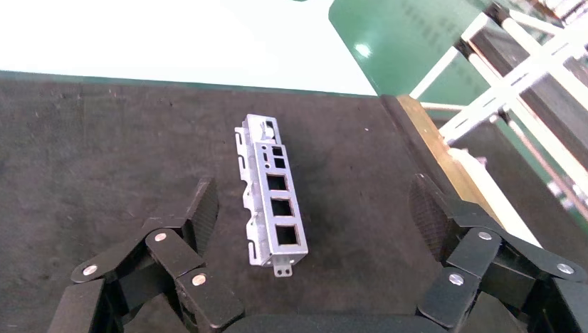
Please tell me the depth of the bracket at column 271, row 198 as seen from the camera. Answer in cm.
approx. 22.1 cm

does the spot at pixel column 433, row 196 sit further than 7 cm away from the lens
yes

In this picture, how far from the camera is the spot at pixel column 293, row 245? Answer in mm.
approx. 201 mm

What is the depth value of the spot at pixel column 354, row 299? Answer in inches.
approx. 9.0 in

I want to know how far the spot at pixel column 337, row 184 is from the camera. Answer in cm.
approx. 28.3 cm

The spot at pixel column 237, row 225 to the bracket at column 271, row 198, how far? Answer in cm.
approx. 3.3 cm

